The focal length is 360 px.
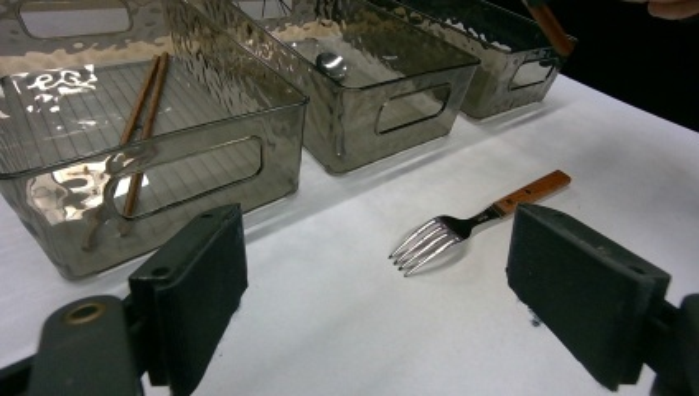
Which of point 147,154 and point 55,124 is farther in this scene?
point 55,124

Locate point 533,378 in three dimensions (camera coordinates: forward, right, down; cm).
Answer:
(19.1, 9.9, 9.7)

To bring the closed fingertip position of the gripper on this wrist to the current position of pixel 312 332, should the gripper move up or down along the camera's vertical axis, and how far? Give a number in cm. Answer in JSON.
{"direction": "down", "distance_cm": 6.5}

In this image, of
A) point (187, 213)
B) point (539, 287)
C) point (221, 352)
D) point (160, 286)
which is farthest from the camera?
point (187, 213)

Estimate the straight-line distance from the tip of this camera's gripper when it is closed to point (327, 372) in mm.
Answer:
105

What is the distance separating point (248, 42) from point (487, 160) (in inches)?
9.74

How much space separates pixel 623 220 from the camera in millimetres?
303

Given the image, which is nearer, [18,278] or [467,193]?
[18,278]

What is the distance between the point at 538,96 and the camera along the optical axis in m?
0.439

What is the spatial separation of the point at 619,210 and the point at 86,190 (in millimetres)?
389

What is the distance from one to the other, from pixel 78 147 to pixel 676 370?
0.336 metres

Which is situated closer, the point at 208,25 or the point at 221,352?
the point at 221,352

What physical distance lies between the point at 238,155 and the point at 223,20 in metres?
0.161

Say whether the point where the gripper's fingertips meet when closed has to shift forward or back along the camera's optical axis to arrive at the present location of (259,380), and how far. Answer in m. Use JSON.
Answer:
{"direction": "forward", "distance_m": 0.057}

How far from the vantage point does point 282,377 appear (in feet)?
0.568

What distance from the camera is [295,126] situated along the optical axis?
22.3 cm

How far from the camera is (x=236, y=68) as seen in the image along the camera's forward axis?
283 mm

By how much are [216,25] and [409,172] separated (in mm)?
196

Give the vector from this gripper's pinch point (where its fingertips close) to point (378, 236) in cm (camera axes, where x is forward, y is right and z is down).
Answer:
(13.6, 1.1, 1.9)

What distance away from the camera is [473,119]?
394 millimetres

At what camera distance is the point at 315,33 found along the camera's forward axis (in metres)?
0.485

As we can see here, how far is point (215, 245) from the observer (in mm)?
80

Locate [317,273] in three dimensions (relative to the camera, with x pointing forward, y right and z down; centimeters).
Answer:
(22.0, -2.0, 4.6)

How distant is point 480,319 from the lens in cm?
21.3

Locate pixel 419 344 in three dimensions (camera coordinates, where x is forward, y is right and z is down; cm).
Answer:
(19.6, 3.9, 8.0)

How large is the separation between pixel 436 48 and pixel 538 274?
30.7 centimetres

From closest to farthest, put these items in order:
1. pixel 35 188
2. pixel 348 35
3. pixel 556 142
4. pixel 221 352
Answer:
pixel 35 188, pixel 221 352, pixel 556 142, pixel 348 35
